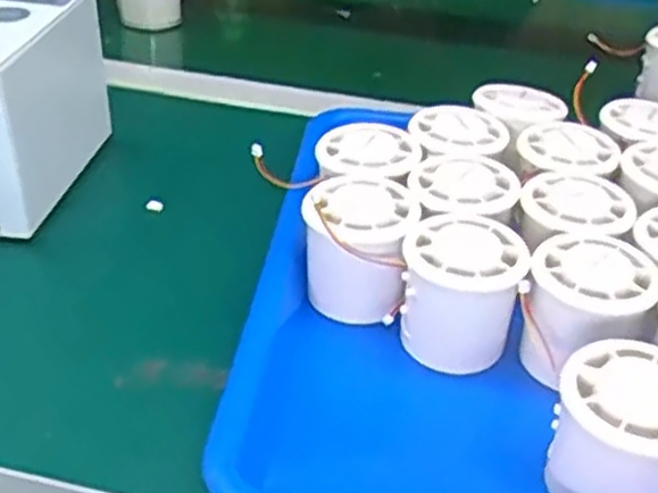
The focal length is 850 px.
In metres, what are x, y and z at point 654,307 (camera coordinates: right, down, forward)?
(0.138, 0.026, 0.357)

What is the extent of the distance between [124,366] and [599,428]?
22.2 centimetres

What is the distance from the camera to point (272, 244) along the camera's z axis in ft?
1.444

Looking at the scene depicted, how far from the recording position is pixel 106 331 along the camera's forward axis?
1.402 feet

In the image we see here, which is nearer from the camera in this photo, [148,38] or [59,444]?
[59,444]

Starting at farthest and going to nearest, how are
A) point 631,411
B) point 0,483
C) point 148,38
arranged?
point 148,38 → point 0,483 → point 631,411

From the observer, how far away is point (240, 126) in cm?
59.6

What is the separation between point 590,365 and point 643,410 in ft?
0.091

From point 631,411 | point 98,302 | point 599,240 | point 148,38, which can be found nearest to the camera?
point 631,411

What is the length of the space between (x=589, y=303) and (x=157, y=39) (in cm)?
51.6

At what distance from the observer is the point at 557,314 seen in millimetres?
366

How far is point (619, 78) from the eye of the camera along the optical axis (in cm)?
67.0

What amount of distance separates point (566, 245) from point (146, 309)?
21.0 centimetres

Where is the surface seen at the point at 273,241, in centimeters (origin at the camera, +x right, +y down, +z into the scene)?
(-2.9, -0.3, 44.2)

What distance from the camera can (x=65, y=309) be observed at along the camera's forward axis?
0.439 meters

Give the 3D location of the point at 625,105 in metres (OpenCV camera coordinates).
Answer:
(0.182, -0.087, 0.515)

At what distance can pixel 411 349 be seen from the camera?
0.405 meters

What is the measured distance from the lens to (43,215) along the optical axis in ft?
1.582

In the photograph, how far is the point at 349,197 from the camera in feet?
1.374

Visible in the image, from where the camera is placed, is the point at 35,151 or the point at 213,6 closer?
the point at 35,151

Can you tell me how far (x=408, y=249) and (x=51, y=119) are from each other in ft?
0.749

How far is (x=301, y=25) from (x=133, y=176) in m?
0.774

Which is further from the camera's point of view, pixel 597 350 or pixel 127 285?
pixel 127 285
